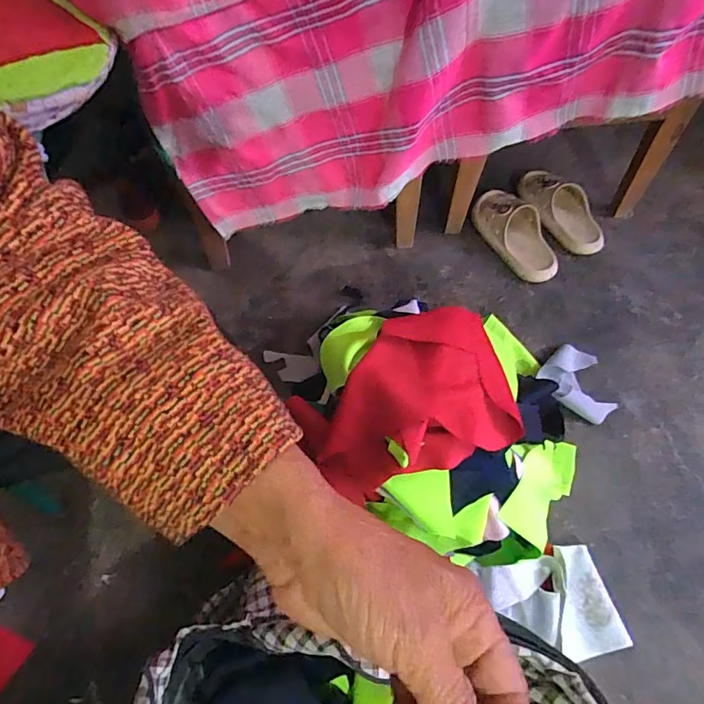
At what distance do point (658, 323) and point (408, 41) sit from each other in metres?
0.63

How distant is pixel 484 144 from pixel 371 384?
0.38 meters

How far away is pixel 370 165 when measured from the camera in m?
0.70

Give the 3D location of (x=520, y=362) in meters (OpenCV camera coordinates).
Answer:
(0.271, 0.017, 0.791)

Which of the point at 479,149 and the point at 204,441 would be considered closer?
the point at 204,441

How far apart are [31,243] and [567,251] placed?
92.7 centimetres

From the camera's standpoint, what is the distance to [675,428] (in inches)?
29.49

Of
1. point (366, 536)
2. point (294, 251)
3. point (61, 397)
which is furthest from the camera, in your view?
point (294, 251)

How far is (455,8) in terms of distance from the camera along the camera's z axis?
0.52 m

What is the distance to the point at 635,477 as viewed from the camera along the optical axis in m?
0.71

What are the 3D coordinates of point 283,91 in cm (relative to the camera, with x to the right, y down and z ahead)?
(-9.0, -34.2, 64.7)

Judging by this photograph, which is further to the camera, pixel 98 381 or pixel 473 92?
pixel 473 92

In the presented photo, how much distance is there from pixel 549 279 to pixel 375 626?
0.82 meters

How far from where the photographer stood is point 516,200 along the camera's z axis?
918 mm

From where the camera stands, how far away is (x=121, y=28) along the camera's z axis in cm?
55.9

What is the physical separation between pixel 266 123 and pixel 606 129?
65.9cm

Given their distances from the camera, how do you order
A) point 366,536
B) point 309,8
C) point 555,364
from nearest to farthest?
point 366,536
point 309,8
point 555,364

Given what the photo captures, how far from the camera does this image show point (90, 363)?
0.22m

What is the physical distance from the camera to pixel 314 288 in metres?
0.89

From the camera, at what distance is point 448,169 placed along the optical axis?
2.976 ft

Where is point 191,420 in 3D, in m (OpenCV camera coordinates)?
(-0.071, 0.030, 0.217)

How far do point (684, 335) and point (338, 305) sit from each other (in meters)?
0.59

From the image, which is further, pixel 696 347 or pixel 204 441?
pixel 696 347
